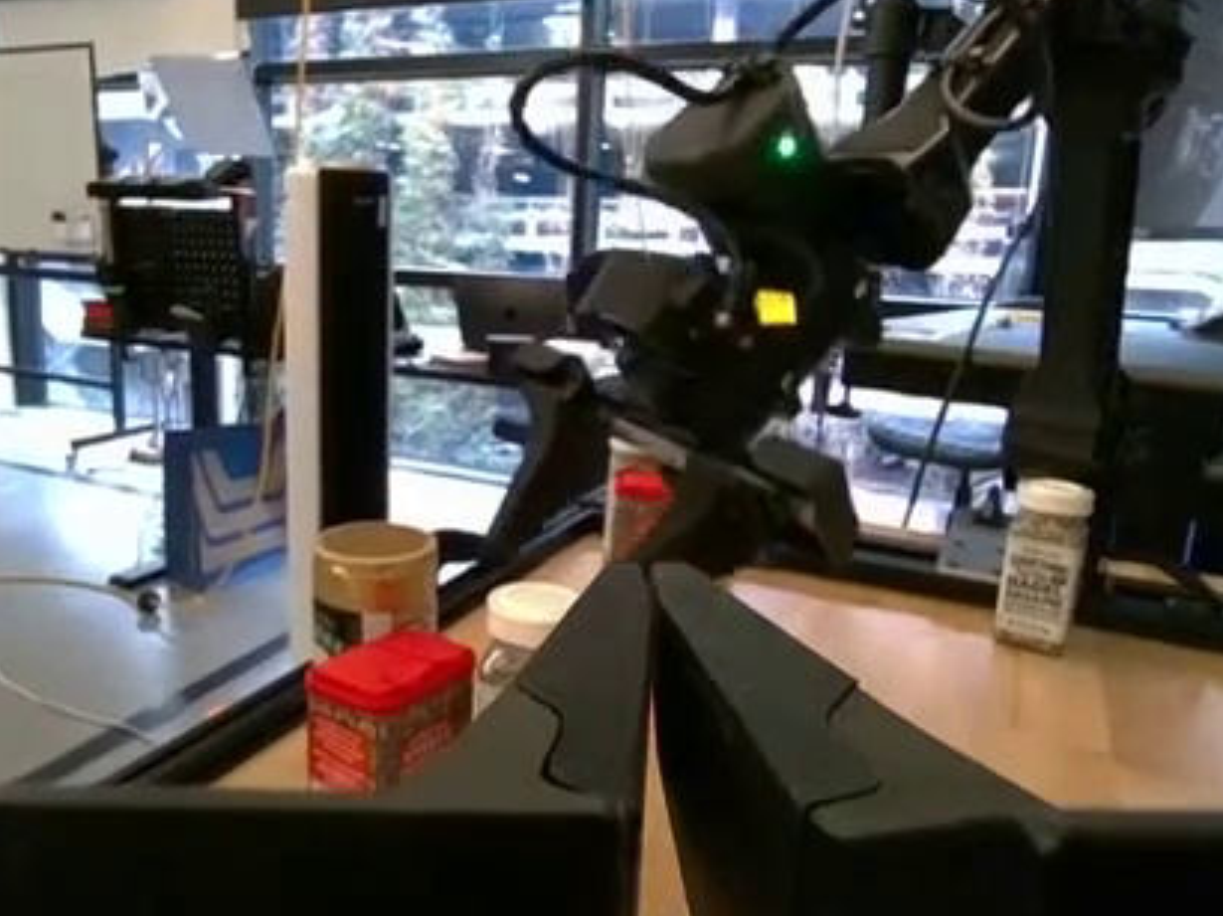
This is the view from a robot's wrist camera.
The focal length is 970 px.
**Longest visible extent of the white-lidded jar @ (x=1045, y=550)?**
0.107 m

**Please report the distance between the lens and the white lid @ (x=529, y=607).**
0.396 m

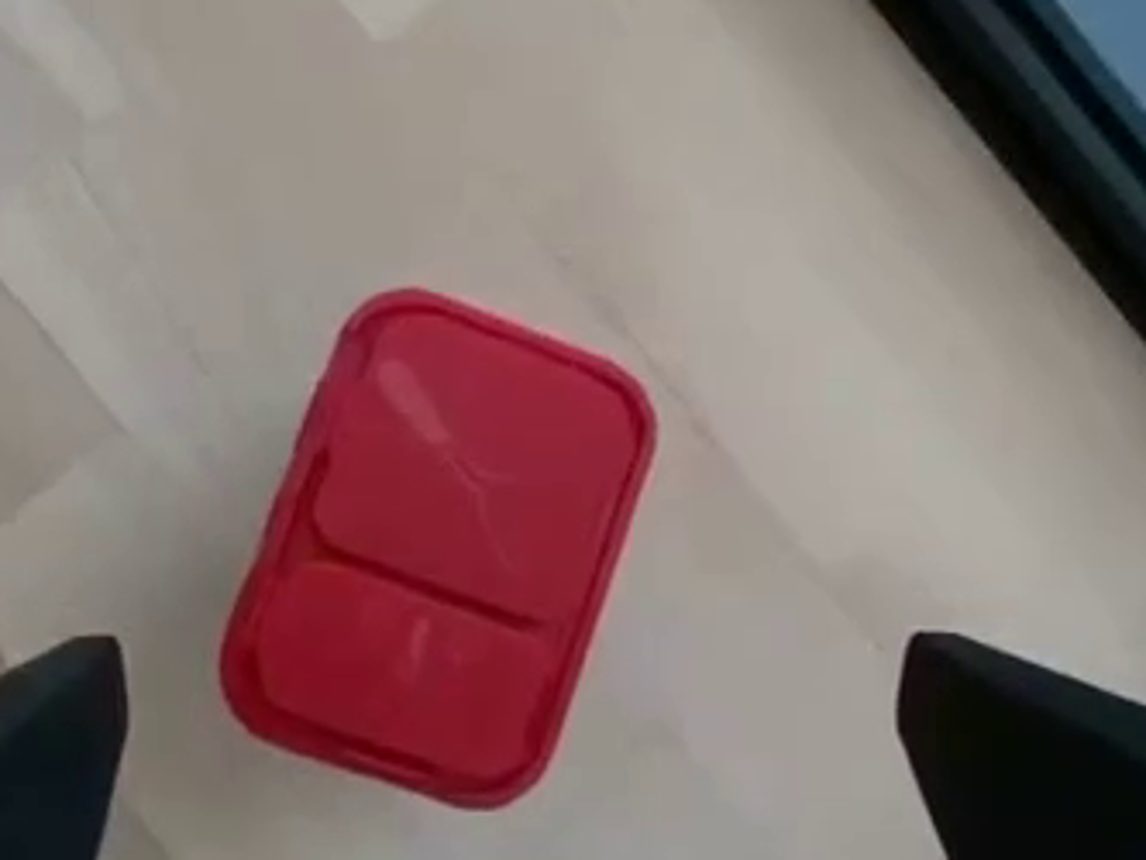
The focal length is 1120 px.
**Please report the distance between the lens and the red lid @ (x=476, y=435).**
0.155 m

